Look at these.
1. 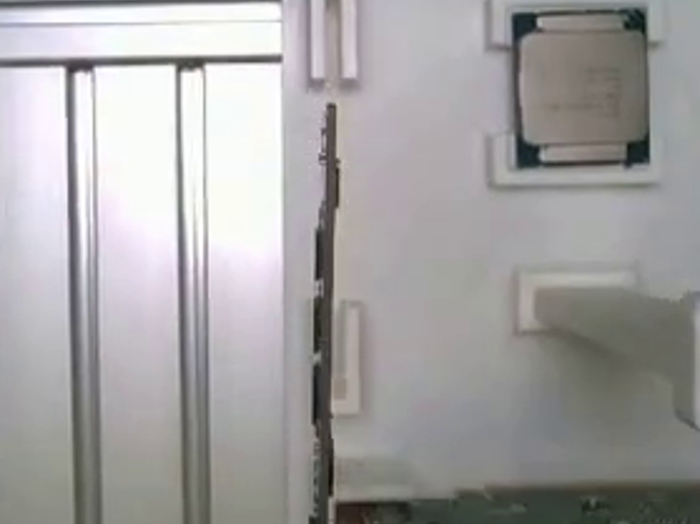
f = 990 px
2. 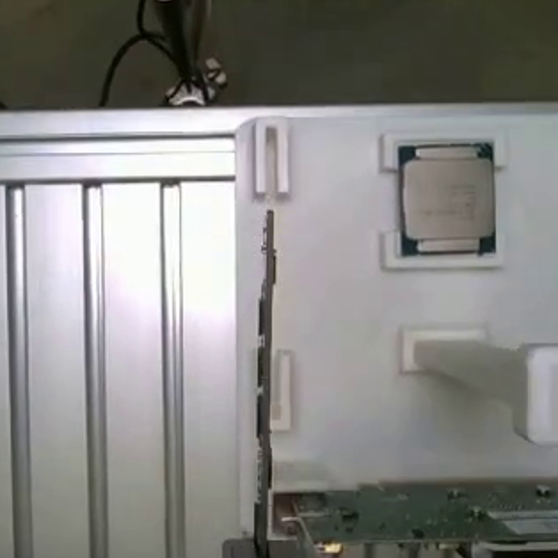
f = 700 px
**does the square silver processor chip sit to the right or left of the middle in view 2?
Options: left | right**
right

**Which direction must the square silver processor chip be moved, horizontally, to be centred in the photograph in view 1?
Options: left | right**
left

